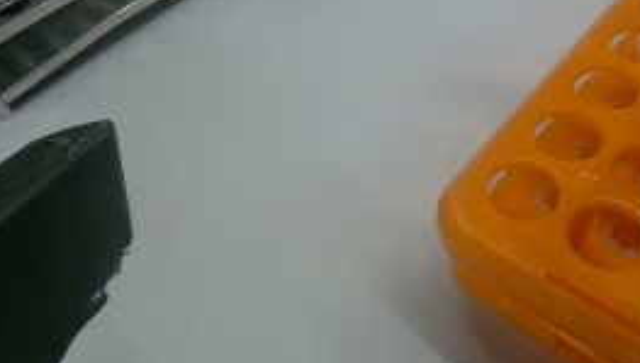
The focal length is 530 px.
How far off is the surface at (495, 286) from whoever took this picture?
5.3 inches
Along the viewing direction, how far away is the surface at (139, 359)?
7.4 inches
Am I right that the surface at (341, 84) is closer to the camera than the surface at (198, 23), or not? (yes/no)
Yes
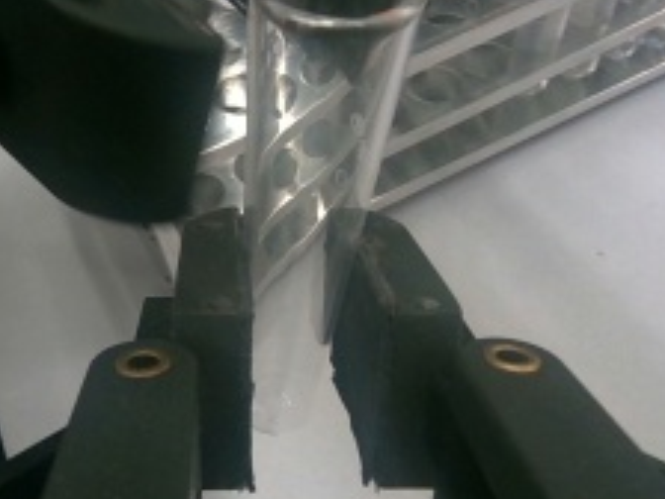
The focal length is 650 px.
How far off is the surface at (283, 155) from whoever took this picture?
2.8 inches
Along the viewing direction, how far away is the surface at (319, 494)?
7.4 inches
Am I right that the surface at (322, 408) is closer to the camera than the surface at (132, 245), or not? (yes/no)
Yes
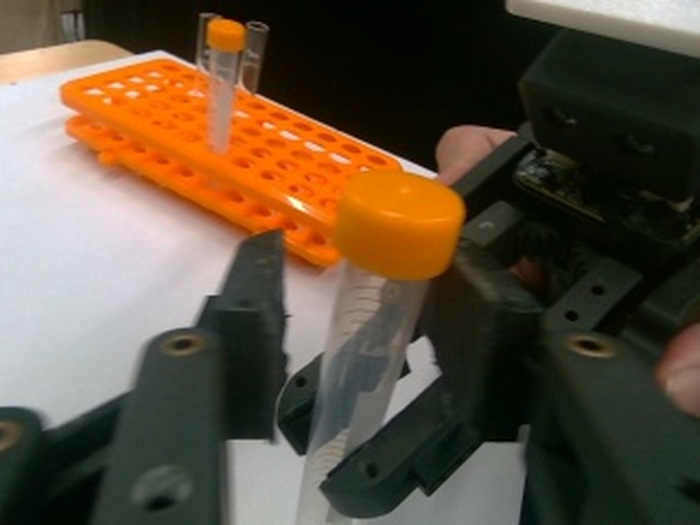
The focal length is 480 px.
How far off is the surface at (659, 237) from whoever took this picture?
4.6 inches
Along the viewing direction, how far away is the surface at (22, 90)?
15.6 inches
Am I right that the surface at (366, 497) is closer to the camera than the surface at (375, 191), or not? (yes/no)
No
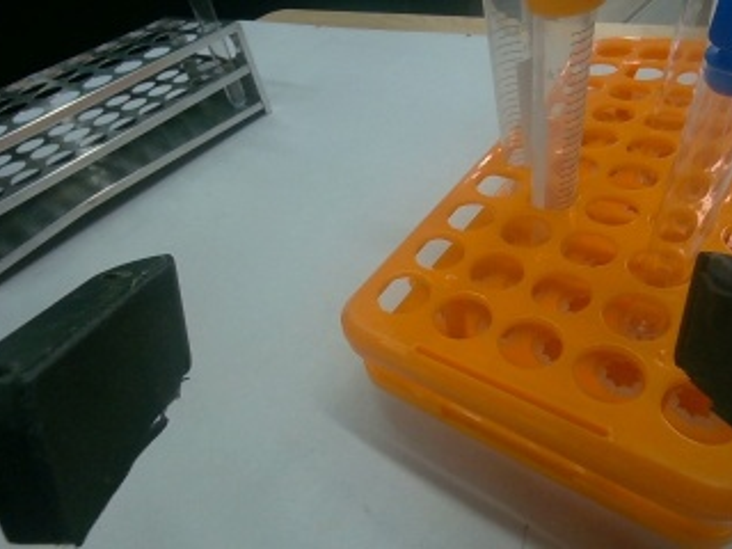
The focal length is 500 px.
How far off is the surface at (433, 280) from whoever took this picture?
6.5 inches
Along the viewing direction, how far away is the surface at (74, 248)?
12.9 inches
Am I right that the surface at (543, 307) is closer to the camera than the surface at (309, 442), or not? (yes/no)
Yes
